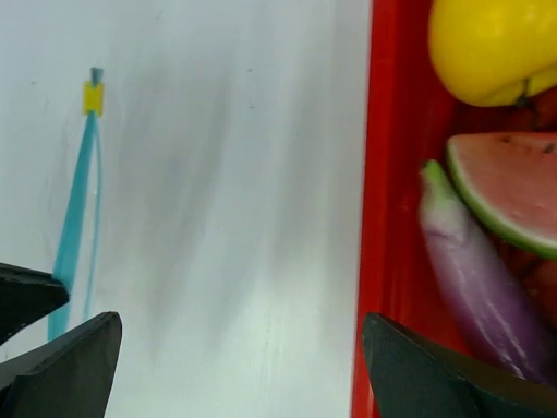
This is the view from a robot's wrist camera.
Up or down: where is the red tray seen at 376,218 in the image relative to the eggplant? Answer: up
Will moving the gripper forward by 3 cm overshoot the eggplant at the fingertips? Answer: no
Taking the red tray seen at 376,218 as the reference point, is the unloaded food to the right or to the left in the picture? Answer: right
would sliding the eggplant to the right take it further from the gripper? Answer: yes
